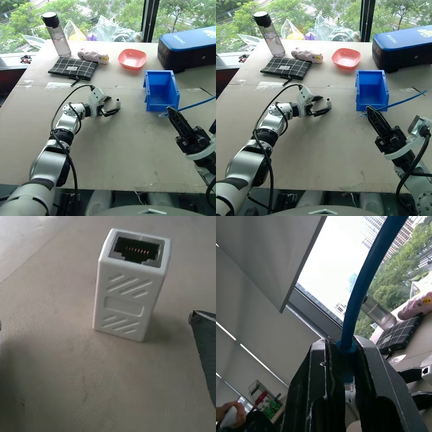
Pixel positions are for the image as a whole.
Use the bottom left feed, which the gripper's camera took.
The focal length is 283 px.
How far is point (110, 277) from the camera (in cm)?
8.8
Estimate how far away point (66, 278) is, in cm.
13.0
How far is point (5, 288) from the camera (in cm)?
12.5
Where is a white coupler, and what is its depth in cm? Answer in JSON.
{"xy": [132, 286], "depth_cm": 8.7}
